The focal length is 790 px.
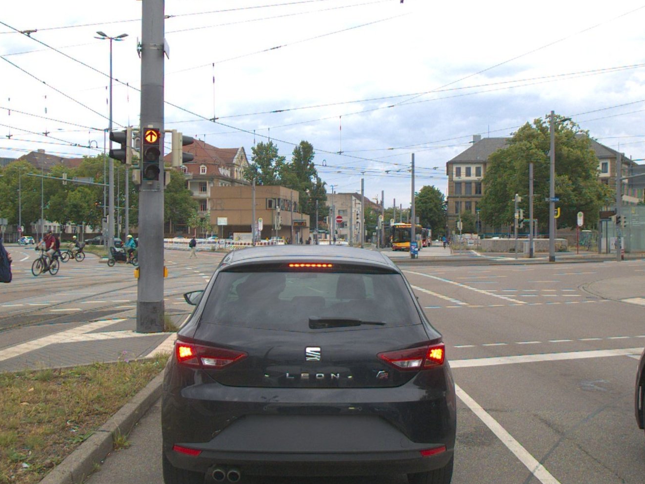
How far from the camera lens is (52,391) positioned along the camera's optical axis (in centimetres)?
732

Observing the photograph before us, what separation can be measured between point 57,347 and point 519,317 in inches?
383

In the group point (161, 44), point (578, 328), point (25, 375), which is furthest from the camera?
point (578, 328)

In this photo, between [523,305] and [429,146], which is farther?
[429,146]

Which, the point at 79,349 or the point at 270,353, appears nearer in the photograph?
the point at 270,353

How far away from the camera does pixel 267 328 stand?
426cm

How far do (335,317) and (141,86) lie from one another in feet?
31.0

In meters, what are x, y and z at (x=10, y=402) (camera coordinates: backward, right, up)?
(-6.85, -2.70, -1.32)

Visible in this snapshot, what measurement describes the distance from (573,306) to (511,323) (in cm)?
548

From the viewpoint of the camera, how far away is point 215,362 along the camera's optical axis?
433 centimetres

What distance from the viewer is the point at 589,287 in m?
26.8

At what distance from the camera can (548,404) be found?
25.1ft

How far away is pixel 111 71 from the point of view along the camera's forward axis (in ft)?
173

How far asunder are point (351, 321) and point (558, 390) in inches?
191

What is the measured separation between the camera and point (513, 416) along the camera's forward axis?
6997mm

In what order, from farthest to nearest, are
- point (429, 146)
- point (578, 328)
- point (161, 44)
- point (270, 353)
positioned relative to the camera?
1. point (429, 146)
2. point (578, 328)
3. point (161, 44)
4. point (270, 353)

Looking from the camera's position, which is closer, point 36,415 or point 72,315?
point 36,415

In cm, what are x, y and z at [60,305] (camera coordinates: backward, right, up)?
(-1924, -639, -147)

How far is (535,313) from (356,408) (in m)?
14.8

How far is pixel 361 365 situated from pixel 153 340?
27.3 ft

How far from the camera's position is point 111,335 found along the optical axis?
12.6 meters

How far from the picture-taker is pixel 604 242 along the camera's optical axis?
73.6 metres

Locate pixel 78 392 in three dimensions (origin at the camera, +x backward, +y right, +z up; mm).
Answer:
(-7240, -2233, -1314)
